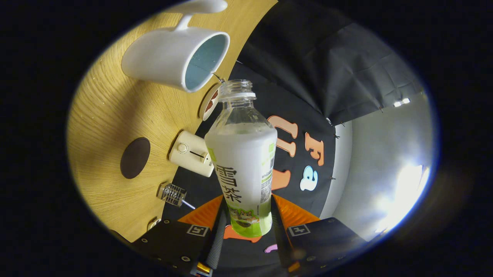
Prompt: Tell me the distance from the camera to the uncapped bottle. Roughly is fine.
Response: roughly 8 cm

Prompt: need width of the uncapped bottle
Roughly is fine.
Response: roughly 5 cm

